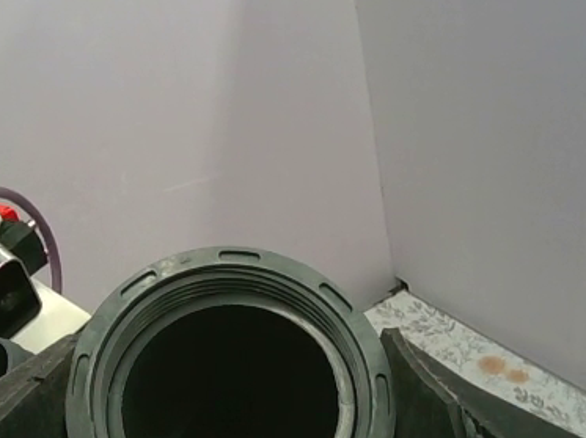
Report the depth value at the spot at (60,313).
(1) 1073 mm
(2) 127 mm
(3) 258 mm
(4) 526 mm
3
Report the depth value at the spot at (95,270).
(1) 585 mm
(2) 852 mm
2
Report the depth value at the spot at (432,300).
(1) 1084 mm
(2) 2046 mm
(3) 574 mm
1
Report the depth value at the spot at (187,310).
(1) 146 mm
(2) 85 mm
1
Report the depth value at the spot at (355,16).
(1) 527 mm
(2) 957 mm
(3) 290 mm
2
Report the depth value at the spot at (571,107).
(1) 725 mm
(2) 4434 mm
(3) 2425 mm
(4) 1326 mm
1
